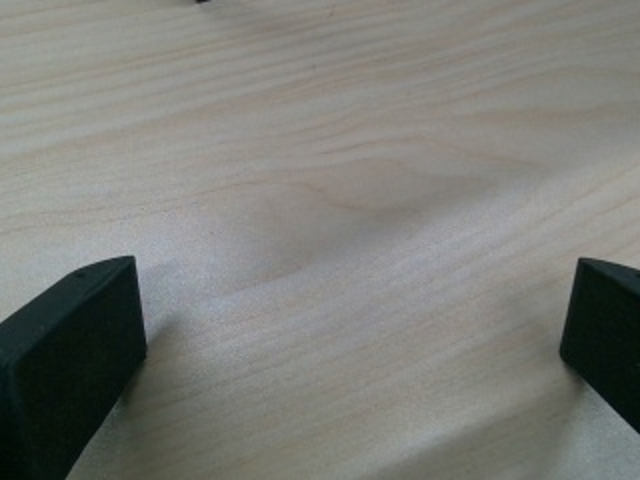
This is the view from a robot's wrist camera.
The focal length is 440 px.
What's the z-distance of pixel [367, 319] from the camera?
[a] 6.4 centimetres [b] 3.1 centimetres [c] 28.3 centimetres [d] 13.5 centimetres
[d] 13.5 centimetres

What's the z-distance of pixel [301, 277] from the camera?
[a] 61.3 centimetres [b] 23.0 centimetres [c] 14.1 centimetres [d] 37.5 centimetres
[c] 14.1 centimetres

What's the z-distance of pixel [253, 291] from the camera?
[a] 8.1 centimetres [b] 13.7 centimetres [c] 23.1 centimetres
[b] 13.7 centimetres

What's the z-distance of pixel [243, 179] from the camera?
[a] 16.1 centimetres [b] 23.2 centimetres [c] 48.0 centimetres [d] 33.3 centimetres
[a] 16.1 centimetres

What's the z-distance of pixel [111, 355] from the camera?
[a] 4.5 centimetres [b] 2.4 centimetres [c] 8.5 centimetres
[c] 8.5 centimetres

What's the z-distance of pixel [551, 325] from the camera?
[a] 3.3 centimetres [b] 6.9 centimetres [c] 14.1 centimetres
[c] 14.1 centimetres

